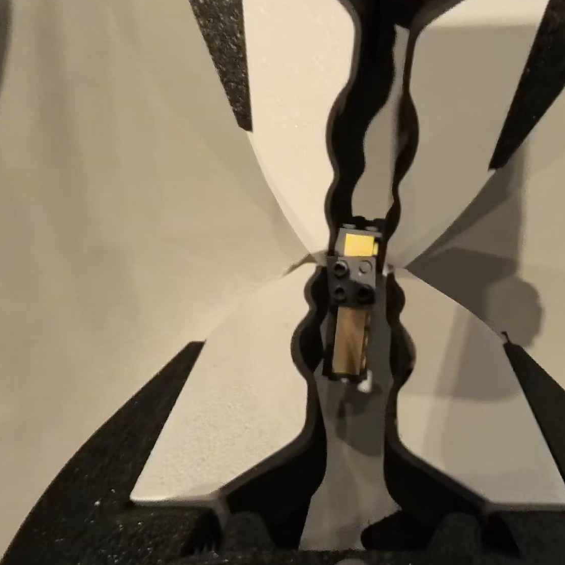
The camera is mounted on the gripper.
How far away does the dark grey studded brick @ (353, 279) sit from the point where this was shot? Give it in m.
That's 0.136 metres.
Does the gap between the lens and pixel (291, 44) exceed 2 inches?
Yes.
